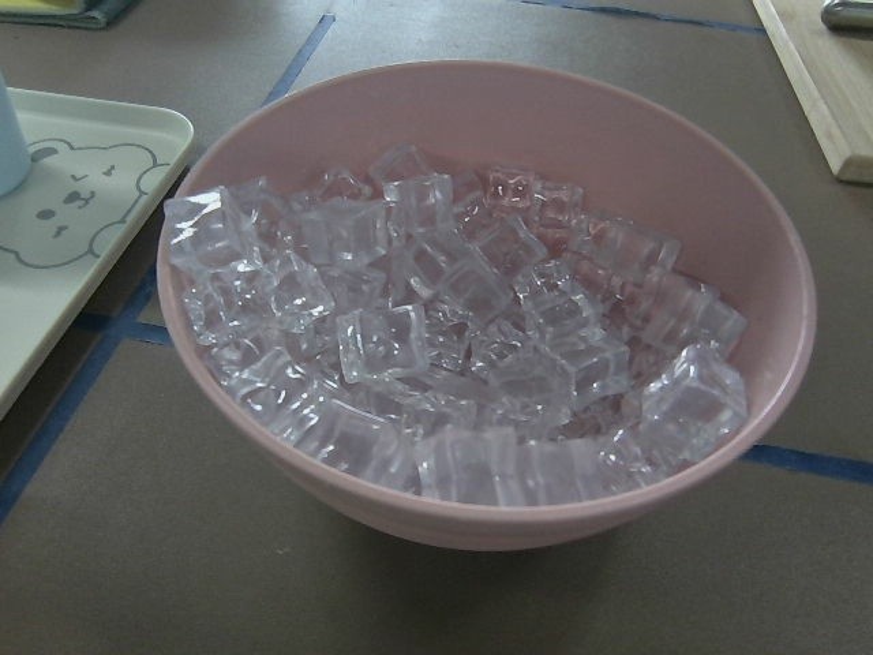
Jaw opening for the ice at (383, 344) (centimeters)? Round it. 3
